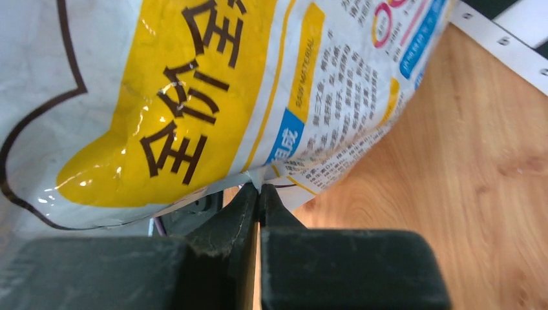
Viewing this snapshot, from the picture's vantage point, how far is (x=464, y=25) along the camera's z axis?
0.760ft

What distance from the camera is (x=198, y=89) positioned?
86mm

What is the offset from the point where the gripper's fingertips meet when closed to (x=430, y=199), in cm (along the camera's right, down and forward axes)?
(13.5, 2.0, 7.3)

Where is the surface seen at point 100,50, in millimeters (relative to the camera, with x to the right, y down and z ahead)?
(-44, -27, 72)

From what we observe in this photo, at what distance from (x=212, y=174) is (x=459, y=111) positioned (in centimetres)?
21.9

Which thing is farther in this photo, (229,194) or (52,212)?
(229,194)

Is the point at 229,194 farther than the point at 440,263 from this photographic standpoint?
Yes

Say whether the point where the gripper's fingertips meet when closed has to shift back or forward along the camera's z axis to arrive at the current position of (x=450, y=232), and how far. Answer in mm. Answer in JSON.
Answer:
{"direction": "forward", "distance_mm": 62}

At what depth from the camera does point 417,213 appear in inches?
8.90

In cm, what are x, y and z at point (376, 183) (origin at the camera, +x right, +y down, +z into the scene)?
(9.4, 2.7, 24.8)

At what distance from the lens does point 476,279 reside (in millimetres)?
198

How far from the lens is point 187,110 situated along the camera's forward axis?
0.085m

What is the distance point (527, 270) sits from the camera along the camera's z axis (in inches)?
7.27

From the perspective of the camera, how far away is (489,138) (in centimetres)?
20.9

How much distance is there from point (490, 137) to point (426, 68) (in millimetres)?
77

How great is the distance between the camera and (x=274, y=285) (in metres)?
0.030

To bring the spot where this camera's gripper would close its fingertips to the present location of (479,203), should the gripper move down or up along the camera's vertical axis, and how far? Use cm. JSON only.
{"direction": "down", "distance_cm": 2.0}

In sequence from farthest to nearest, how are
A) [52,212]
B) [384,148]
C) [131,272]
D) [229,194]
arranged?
[229,194]
[384,148]
[52,212]
[131,272]

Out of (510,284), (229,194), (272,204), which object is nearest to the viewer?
(272,204)

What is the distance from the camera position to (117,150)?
0.080 meters

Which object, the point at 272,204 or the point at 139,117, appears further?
the point at 272,204

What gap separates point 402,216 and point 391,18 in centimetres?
15.7

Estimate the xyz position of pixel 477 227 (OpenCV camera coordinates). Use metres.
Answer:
(0.153, 0.054, 0.203)

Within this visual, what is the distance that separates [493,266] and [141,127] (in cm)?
24.2

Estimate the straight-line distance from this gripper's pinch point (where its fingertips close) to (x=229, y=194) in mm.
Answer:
197

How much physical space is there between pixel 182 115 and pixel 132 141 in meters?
0.016

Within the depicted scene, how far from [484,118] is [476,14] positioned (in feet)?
0.295
